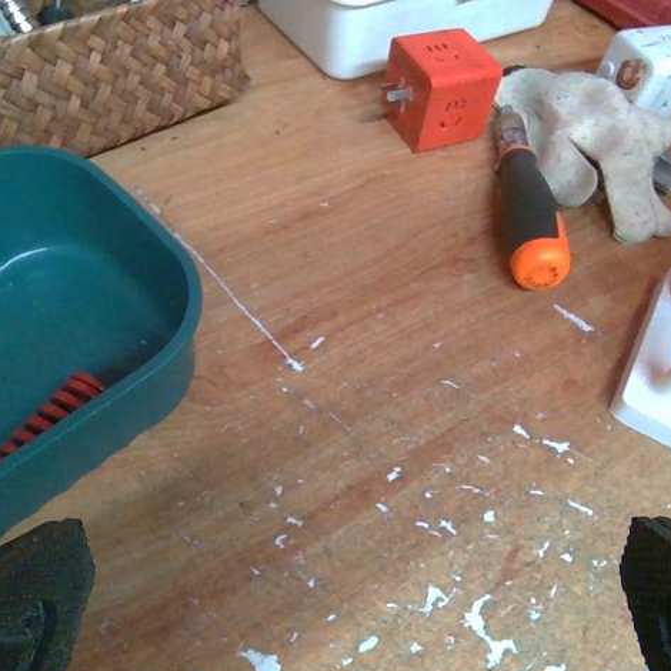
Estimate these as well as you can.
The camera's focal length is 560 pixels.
Planning a pinch grasp on the small orange block at (444, 77): how wide is it? Roughly is fine. 8cm.
distance the teal tray at (32, 277) and the small orange block at (444, 77)
Roughly is fine. 29cm.
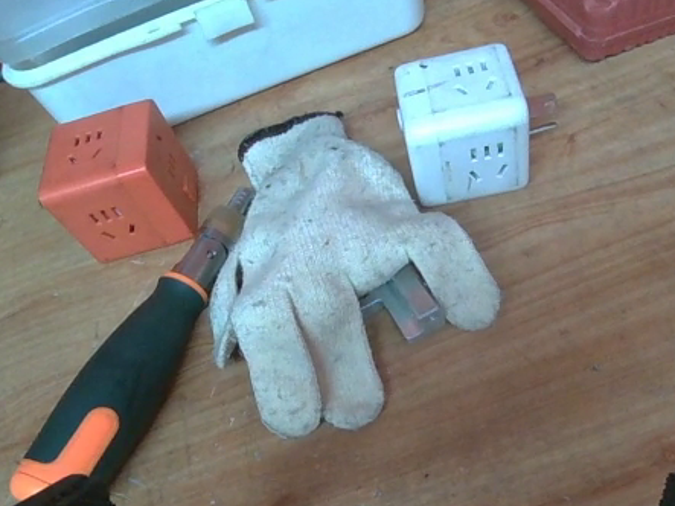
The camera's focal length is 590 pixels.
Planning a pinch grasp on the orange cube at (118, 185): how wide is it? Roughly is fine. 9cm.
distance the orange-and-black screwdriver at (115, 398) and the white work glove at (334, 223)
Roughly is fine. 12cm.
